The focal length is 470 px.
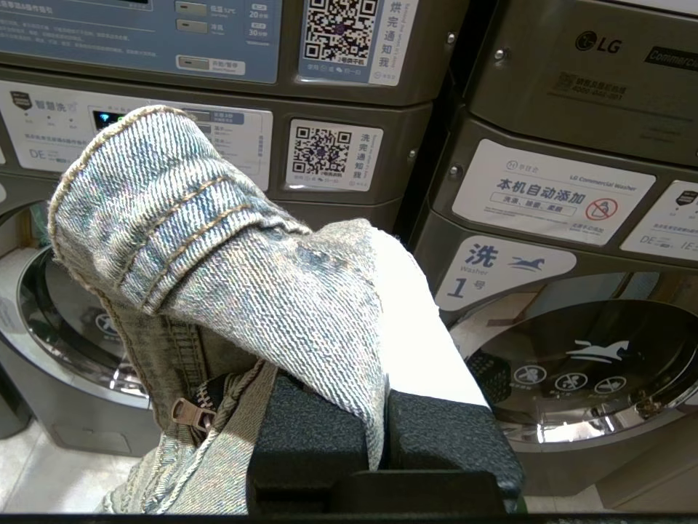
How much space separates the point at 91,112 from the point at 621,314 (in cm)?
75.0

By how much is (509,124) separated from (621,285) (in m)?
0.31

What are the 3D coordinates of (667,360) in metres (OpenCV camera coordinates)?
(0.539, 0.167, 0.840)

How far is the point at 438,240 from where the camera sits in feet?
2.04

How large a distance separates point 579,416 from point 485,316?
1.335ft

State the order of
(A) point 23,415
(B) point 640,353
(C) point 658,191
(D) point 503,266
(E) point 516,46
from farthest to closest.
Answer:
(A) point 23,415 > (B) point 640,353 > (D) point 503,266 > (C) point 658,191 > (E) point 516,46

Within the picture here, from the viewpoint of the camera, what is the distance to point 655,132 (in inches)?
19.27

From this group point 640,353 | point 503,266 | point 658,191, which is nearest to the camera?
point 658,191

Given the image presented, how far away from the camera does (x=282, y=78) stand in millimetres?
461

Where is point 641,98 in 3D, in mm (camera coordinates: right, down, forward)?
(274, -154, 465)

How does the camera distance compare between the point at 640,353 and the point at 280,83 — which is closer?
the point at 280,83

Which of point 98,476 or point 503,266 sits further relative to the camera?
point 98,476

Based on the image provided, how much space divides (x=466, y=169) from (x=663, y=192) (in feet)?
0.70

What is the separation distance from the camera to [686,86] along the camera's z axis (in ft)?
1.49

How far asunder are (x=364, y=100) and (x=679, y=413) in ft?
2.91

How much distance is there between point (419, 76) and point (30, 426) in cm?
121.8

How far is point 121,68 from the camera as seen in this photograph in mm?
436

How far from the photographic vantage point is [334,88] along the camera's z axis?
0.47 metres

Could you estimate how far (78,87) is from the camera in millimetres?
449

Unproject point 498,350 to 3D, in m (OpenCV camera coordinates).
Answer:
(0.238, 0.141, 0.778)

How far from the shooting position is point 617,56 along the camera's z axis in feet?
1.44

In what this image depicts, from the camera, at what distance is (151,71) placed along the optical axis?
44.2cm

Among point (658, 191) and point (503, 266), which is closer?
point (658, 191)
